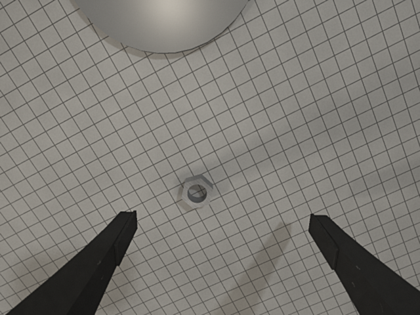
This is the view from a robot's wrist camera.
Prompt: Relative to the TCP, is the nut off to the right? (Y/N)
Response: N

